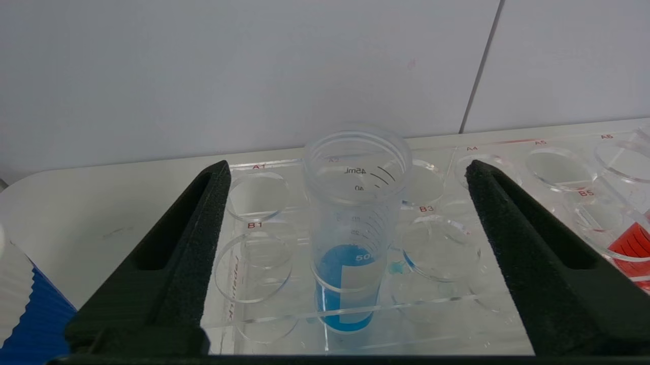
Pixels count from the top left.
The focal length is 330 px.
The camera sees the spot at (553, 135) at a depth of 0.299 meters.
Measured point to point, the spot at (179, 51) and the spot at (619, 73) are 0.354 meters apart.
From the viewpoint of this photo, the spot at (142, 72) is 0.226 meters away.
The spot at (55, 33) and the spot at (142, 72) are 0.051 meters apart.
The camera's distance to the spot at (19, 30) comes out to 0.200 meters.
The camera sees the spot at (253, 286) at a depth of 0.191 meters.
